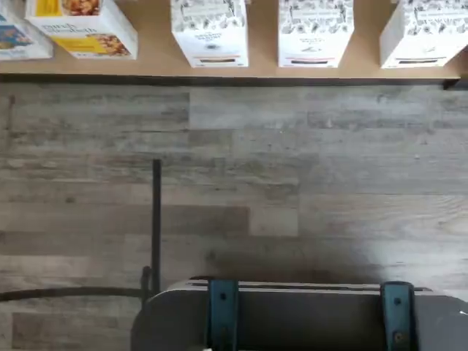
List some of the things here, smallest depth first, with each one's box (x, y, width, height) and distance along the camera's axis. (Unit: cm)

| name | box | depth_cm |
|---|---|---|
| white box | [380, 0, 88, 68] | 71.2 |
| white box | [278, 0, 76, 68] | 72.5 |
| white box | [171, 0, 78, 67] | 74.8 |
| yellow and white box | [26, 0, 112, 59] | 77.8 |
| white box | [0, 0, 53, 61] | 85.3 |

